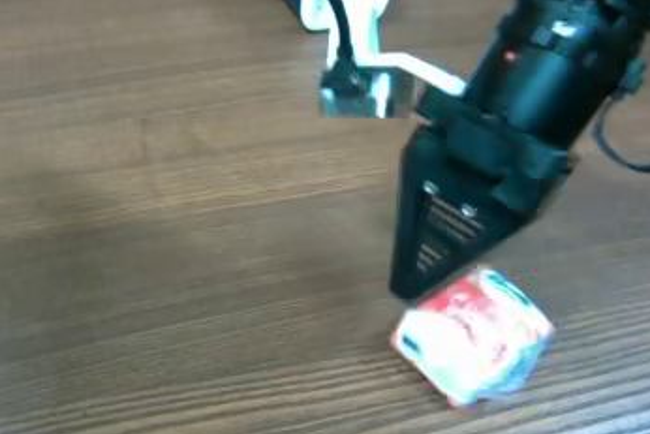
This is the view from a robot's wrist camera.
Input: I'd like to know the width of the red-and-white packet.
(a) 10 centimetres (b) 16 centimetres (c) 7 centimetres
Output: (c)
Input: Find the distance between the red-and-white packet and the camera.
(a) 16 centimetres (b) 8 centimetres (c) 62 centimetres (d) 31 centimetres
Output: (d)
